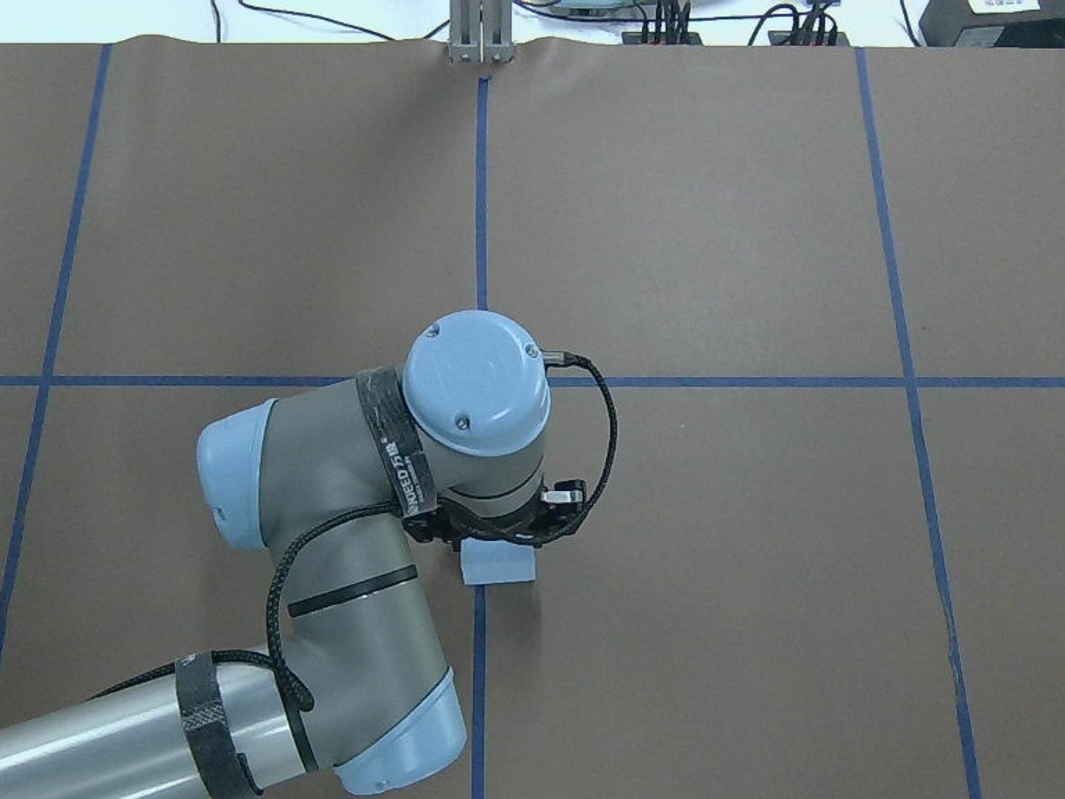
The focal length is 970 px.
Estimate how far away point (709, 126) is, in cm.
101.1
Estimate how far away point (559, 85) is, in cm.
102.5
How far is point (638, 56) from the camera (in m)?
1.04
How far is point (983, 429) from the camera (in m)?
0.89
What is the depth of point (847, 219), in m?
0.97
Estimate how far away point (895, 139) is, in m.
1.00
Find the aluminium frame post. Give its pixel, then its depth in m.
(480, 31), 0.991 m
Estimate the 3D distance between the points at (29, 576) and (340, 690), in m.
0.45
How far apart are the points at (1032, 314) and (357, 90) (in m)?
0.71
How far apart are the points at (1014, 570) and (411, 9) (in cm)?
94.3
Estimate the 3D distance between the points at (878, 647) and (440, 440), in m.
0.49
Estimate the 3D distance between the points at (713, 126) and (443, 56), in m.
0.29
